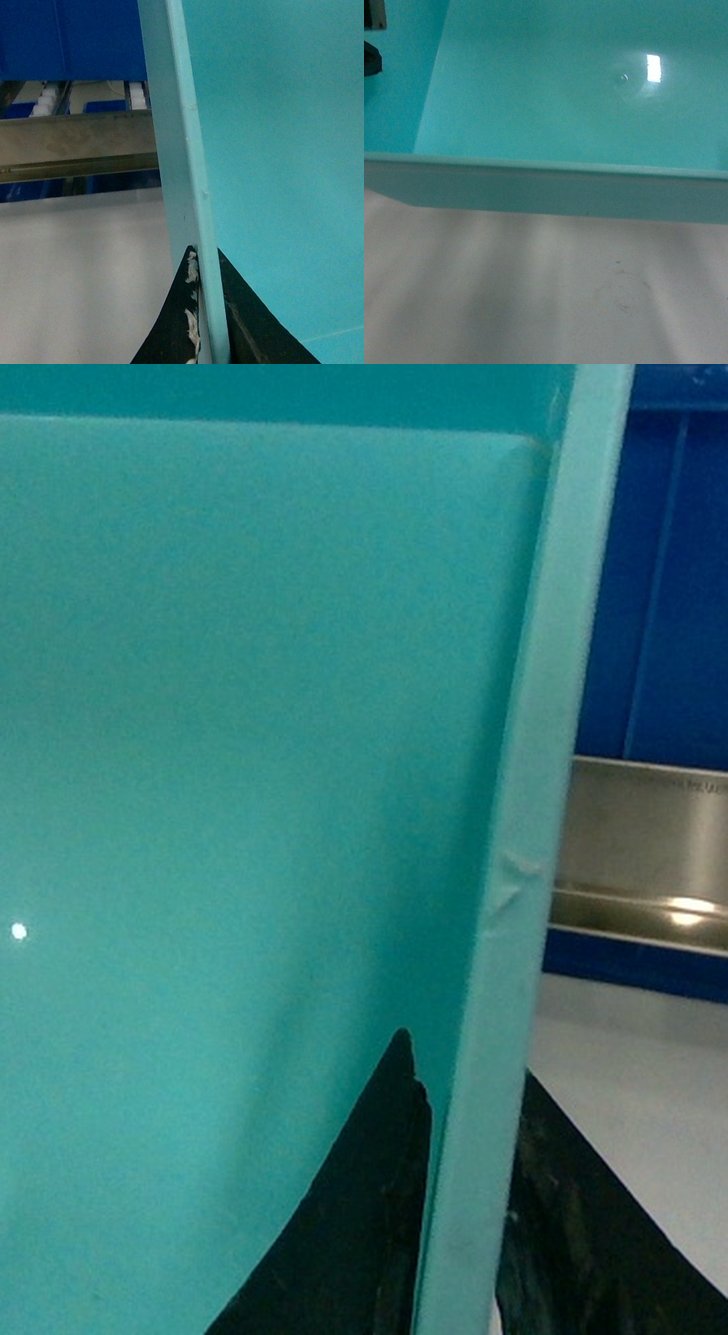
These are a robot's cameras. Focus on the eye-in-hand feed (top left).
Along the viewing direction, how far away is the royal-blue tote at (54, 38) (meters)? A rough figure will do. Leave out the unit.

0.47

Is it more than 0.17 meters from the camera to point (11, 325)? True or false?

True

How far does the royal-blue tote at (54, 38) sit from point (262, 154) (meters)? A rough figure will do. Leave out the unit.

0.43

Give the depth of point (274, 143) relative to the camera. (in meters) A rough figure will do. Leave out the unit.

0.19

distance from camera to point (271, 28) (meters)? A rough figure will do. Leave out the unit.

0.20

